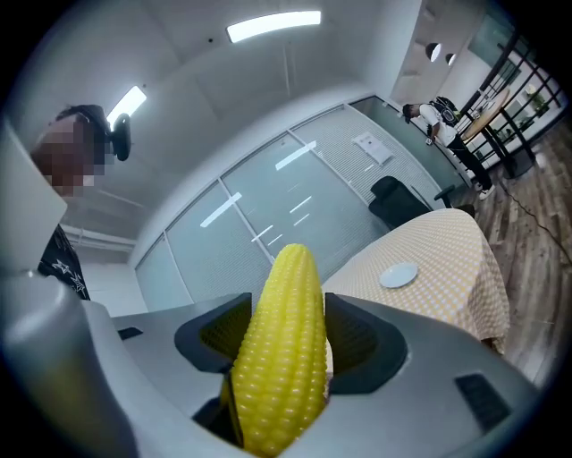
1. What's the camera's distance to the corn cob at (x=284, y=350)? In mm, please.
63 millimetres.
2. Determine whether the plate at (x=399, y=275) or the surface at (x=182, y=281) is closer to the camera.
The plate at (x=399, y=275).
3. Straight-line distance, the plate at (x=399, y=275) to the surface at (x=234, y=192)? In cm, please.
158.2 centimetres.
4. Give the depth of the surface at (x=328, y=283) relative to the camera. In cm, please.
95.8 centimetres.
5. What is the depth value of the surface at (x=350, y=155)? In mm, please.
1384 millimetres.
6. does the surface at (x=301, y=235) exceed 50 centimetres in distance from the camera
Yes.
